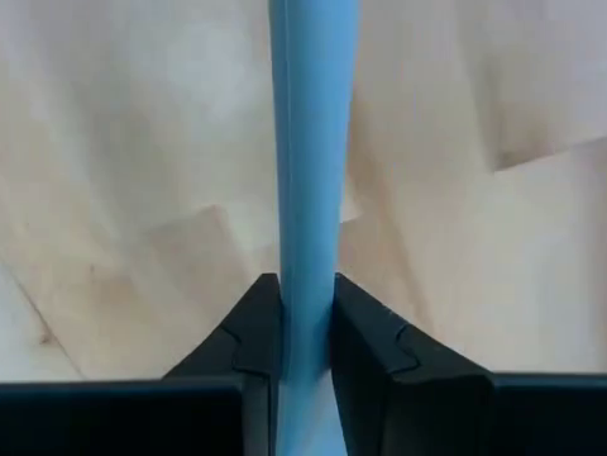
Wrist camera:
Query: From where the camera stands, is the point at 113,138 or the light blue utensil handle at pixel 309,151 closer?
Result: The light blue utensil handle at pixel 309,151, I think.
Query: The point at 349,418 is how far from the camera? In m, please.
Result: Maybe 0.084 m.
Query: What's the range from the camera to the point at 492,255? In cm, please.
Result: The camera is 14.3 cm from the point at 492,255.
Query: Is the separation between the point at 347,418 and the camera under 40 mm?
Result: no
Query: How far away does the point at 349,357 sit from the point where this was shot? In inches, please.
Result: 3.3 in, roughly.
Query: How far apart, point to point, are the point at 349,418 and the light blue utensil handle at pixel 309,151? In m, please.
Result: They're about 0.054 m apart.
